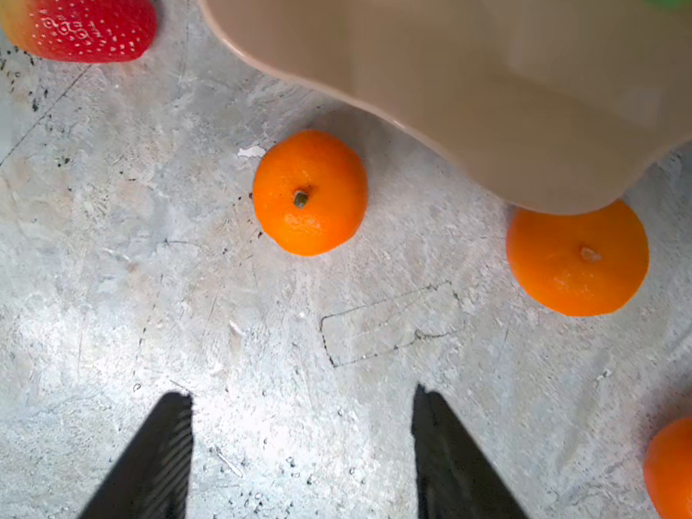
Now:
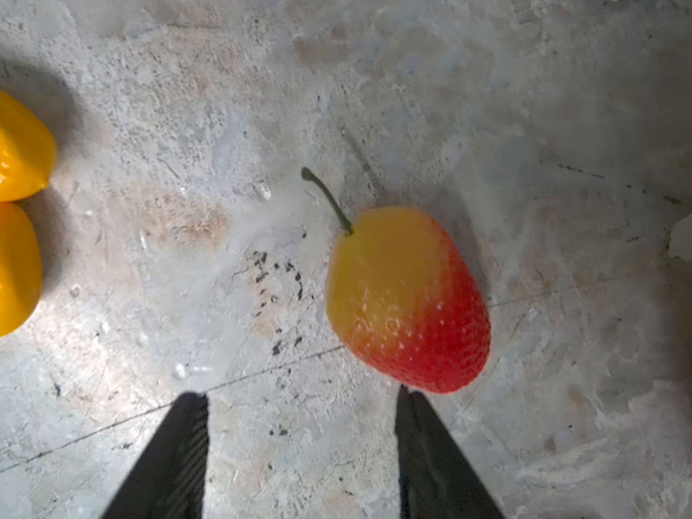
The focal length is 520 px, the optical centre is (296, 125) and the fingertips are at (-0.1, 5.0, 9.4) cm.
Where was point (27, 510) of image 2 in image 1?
out of view
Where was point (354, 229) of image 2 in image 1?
out of view
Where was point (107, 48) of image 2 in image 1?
out of view
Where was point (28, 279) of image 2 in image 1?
out of view
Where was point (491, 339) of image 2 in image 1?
[163, 11]
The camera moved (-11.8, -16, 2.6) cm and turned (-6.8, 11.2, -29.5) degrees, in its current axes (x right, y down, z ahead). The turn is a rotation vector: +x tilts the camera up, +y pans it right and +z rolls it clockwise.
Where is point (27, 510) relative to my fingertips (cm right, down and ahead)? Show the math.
Same point in image 1: out of view, so can't triangulate
Estimated depth ≈ 15.9 cm
Right of the camera ≈ -8.3 cm
Down from the camera ≈ 11.1 cm
Offset = (right, down, depth) − fingertips = (-8.3, 11.1, 15.9) − (-0.1, 5.0, 9.4) = (-8.2, 6.1, 6.5) cm
Would the fingertips close on that exact spot? no
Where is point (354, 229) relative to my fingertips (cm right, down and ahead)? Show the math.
Same point in image 1: out of view, so can't triangulate
Estimated depth ≈ 14.0 cm
Right of the camera ≈ 1.6 cm
Down from the camera ≈ 2.6 cm
Offset = (right, down, depth) − fingertips = (1.6, 2.6, 14.0) − (-0.1, 5.0, 9.4) = (1.7, -2.4, 4.6) cm
Would the fingertips close on that exact spot? no
